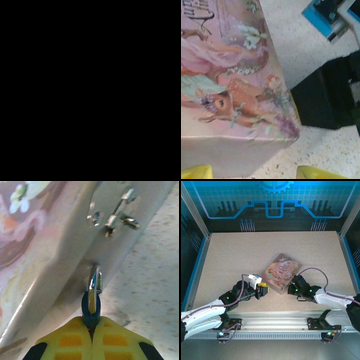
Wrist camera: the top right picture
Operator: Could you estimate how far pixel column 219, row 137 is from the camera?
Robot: About 16.5 centimetres
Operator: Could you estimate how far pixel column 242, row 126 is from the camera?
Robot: About 17.9 centimetres
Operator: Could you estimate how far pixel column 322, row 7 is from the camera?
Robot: About 22.9 centimetres
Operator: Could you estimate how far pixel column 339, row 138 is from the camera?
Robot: About 34.9 centimetres
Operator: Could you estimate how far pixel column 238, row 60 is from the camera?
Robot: About 21.9 centimetres
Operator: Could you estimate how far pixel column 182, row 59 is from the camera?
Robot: About 19.0 centimetres
